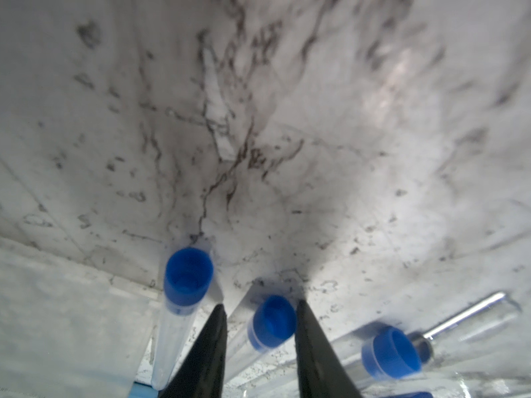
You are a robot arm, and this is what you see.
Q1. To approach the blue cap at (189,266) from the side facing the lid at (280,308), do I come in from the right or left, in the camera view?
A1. Right.

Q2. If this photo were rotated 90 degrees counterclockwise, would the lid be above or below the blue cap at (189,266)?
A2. Above.

